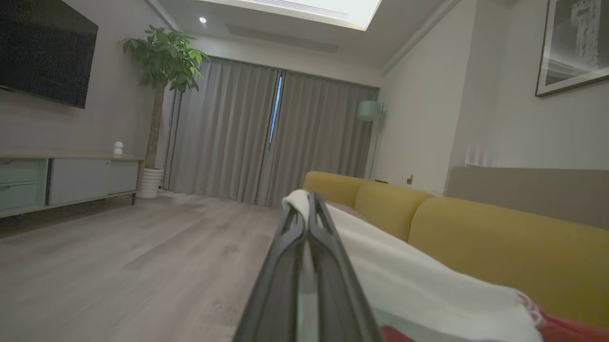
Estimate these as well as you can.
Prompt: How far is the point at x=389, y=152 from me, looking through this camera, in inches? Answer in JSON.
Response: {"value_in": 107.7}

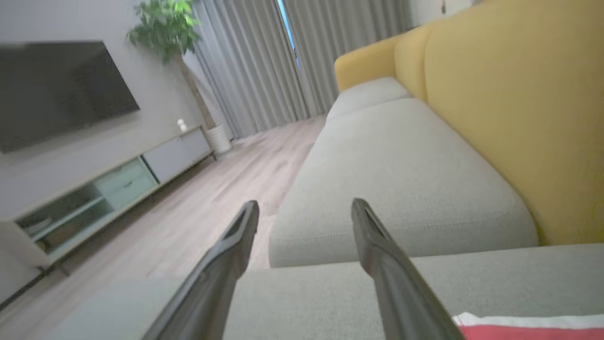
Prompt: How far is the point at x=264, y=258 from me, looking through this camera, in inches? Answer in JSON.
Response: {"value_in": 40.6}

